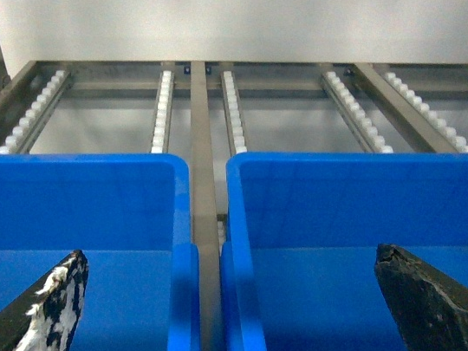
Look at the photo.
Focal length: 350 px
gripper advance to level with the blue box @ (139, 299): 0.219 m
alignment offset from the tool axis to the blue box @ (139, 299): Left 0.086 m, down 0.270 m
